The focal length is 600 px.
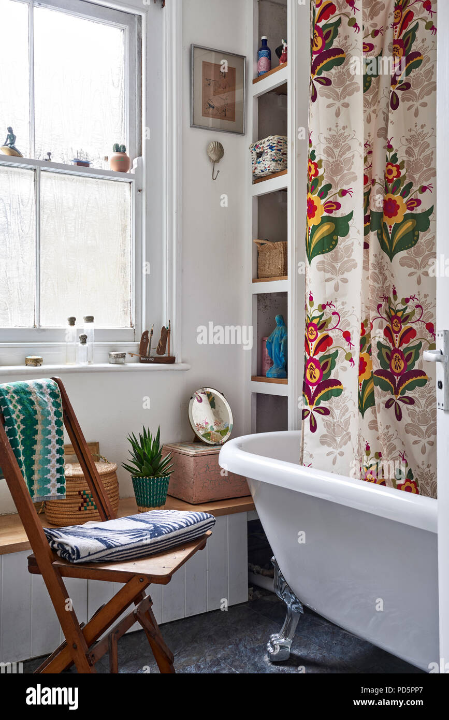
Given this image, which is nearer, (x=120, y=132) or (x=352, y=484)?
(x=352, y=484)

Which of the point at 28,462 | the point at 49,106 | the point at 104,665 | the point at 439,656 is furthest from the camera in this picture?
the point at 49,106

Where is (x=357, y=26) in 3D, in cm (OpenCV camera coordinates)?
(41, -104, 185)

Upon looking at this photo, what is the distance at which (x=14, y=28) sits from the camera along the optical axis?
2.27 meters

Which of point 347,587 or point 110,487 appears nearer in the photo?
point 347,587

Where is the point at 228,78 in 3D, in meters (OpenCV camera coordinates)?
(0.02, -1.26, 2.66)

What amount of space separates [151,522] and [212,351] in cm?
121

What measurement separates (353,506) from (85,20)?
2173mm

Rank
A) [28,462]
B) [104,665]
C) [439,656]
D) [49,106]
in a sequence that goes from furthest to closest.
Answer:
[49,106] → [104,665] → [28,462] → [439,656]

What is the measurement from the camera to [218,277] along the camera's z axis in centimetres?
267

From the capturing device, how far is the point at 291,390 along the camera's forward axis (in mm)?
2447

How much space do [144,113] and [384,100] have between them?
1.02m

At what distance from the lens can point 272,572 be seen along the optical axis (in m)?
2.43

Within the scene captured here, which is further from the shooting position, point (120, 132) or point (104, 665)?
point (120, 132)

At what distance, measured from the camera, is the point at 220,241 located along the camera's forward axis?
2.67 m

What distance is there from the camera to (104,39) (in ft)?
8.08

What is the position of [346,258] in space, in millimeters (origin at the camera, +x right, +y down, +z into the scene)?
(375, -314, 1841)

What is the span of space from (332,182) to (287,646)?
147cm

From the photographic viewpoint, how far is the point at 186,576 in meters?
2.13

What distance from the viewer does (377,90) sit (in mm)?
2031

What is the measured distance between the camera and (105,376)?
7.71 feet

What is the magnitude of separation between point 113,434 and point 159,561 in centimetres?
104
